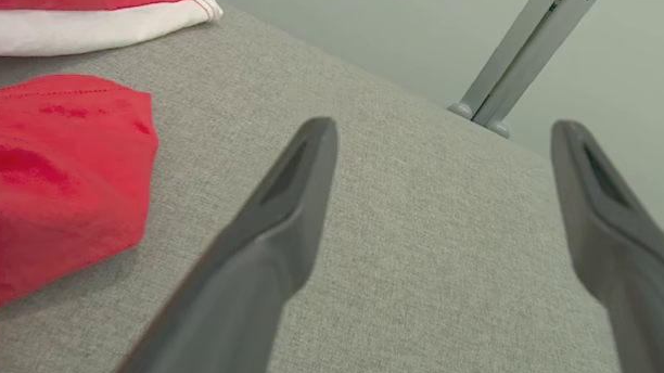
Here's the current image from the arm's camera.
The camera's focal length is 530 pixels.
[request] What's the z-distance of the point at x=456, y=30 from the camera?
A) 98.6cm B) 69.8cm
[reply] B)
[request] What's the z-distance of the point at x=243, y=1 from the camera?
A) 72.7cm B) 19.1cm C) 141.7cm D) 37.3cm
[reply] A)
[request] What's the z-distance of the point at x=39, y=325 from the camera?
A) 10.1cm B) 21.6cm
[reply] B)
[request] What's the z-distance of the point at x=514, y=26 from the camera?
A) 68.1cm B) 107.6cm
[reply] A)
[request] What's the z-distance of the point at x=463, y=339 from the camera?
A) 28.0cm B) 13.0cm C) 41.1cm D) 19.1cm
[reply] A)
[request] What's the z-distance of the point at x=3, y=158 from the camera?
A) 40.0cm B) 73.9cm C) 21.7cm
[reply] C)
